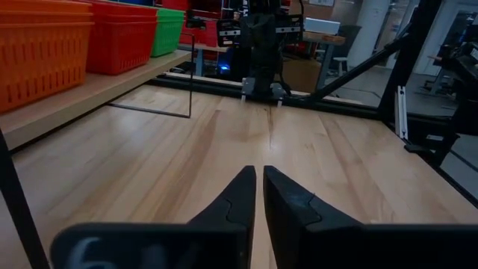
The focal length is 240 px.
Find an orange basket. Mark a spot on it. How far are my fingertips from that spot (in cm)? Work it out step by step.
Where the fingertips would meet: pixel (262, 179), depth ≈ 11.0 cm
Orange basket: pixel (43, 48), depth ≈ 17.7 cm
Ahead = object depth - fingertip depth = 17.7 - 11.0 = 6.7 cm
Right of the fingertips ≈ -15.6 cm
Down from the fingertips ≈ -8.5 cm
Total distance = √(ahead² + right² + down²) = √(6.7² + (-15.6)² + (-8.5)²) = 19.0 cm
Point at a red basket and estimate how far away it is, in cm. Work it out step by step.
Position in the image: (122, 40)
Opposite edges: (121, 23), (121, 72)
Size in the image = 72 - 23 = 49 px
True size ≈ 5.5 cm
Distance = focal length · true size / size in the image = 240 · 5.5 / 49 = 26.9 cm
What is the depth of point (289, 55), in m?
2.46
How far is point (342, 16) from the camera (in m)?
4.70
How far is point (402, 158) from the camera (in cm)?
51.9
